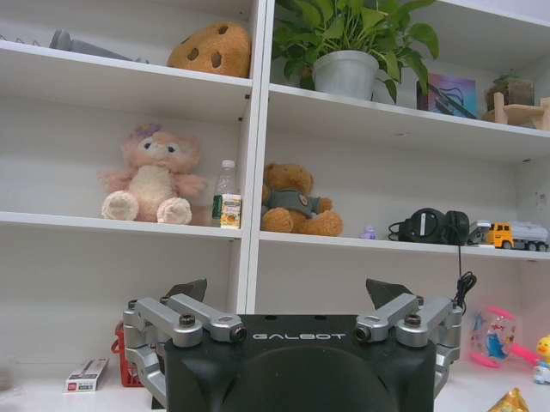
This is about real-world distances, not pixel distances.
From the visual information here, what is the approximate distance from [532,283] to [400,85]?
0.796 metres

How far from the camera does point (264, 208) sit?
2.949ft

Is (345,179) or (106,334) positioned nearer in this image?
(106,334)

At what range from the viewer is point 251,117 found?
0.767m

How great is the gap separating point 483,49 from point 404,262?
0.763 m

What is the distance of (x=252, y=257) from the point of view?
72.4cm

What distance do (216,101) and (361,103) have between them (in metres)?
0.364

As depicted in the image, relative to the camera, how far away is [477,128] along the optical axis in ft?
3.009

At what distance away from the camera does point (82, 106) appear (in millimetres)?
914

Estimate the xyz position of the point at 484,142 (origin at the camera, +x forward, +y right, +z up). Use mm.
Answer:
(1023, 651, 200)

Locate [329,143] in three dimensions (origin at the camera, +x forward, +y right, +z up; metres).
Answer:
(1.065, 0.183, 0.204)

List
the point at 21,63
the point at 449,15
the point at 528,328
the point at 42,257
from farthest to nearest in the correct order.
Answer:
the point at 528,328
the point at 449,15
the point at 42,257
the point at 21,63

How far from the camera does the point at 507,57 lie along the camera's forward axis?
1.153 m

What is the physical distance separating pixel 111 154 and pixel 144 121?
0.427ft

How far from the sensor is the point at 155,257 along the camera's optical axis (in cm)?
90.5

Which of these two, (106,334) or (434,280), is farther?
(434,280)

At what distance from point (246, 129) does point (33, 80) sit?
0.516 m

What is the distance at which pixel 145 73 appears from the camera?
0.729m

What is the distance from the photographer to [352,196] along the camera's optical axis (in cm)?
106.5

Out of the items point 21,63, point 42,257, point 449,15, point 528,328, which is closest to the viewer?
point 21,63

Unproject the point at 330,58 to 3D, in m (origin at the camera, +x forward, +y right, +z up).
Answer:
(0.864, 0.151, 0.386)

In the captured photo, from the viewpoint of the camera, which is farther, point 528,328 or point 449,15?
point 528,328

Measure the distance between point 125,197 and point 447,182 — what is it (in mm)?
1015
